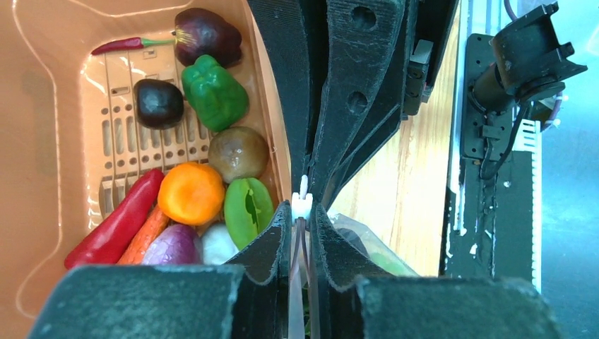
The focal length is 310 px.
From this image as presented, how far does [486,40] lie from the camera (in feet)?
1.530

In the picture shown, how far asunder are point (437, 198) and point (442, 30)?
1.124 feet

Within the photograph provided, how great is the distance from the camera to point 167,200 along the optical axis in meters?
0.323

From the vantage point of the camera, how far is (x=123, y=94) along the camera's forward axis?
417 mm

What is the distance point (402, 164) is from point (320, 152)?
0.329 meters

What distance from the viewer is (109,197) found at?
0.388m

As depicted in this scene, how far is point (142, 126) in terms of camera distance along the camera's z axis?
412 mm

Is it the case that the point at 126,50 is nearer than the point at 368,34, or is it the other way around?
the point at 368,34

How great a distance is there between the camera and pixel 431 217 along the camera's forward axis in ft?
1.373

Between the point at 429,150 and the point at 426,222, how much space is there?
10.4 cm

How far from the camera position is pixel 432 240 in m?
0.412

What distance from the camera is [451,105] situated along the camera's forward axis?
1.481ft

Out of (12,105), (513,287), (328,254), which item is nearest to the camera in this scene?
(513,287)

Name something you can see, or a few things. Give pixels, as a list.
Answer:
- zipper (297, 272)

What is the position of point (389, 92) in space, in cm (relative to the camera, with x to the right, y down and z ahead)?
(3.7, -3.5, 13.4)

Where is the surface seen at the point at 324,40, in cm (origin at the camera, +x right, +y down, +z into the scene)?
(0.7, -4.6, 10.7)

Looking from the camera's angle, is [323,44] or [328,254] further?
[323,44]

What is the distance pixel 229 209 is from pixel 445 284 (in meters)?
0.330
